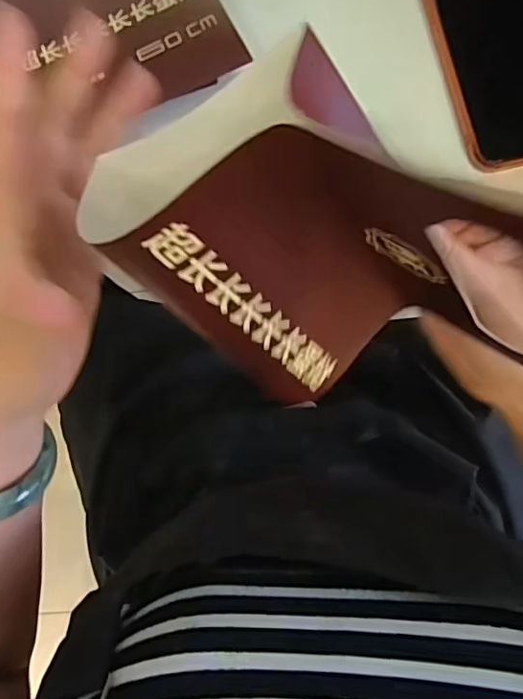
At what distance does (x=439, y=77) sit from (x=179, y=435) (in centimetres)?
35.6

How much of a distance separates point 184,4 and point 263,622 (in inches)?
13.48

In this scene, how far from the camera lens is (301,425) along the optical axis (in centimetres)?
48.5

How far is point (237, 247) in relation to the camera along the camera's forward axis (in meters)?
0.180

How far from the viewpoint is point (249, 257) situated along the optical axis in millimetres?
187

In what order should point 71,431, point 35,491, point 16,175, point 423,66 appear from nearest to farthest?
point 16,175 < point 35,491 < point 423,66 < point 71,431

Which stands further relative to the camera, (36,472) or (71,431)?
(71,431)

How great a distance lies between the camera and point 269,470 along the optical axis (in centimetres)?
47.7

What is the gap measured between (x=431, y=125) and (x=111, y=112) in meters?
0.221

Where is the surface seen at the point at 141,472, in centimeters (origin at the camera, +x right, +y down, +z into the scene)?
(-11.6, 11.4, 52.2)

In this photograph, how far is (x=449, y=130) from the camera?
1.166ft

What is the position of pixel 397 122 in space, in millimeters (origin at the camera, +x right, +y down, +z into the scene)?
(87, -149, 358)

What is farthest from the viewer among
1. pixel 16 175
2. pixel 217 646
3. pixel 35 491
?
pixel 35 491

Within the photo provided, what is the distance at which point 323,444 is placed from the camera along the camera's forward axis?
48.2 cm

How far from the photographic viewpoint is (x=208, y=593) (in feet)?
0.810

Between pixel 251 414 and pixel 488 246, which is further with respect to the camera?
pixel 251 414

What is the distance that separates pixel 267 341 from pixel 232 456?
0.874ft

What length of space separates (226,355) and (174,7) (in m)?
0.238

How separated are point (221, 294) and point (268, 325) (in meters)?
0.031

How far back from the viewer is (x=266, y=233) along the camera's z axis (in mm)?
182

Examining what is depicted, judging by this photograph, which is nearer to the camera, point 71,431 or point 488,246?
point 488,246

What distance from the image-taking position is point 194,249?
171 mm

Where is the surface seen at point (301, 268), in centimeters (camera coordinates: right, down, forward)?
(1.4, -3.1, 20.6)
